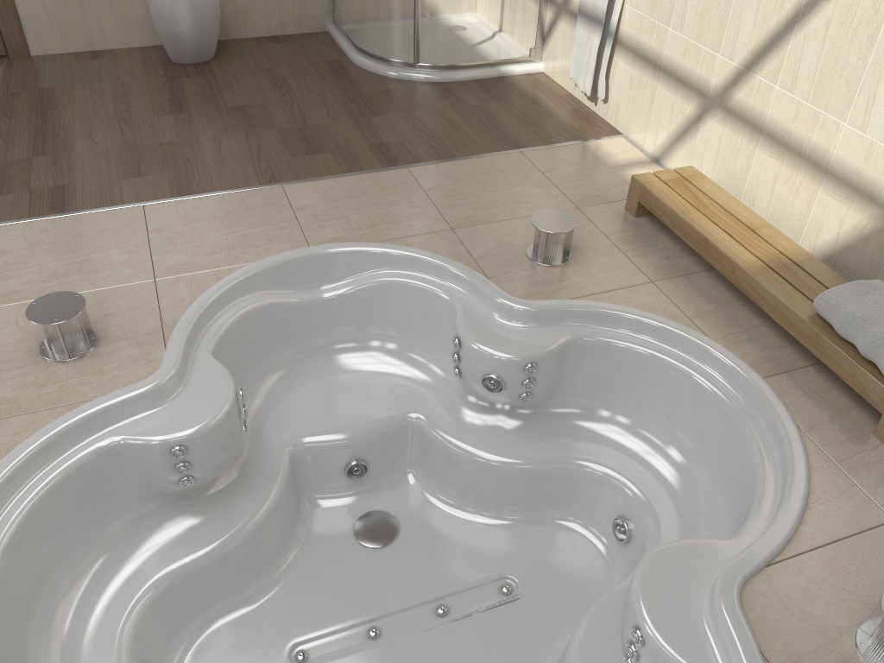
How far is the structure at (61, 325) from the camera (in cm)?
209.8
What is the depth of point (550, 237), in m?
2.48
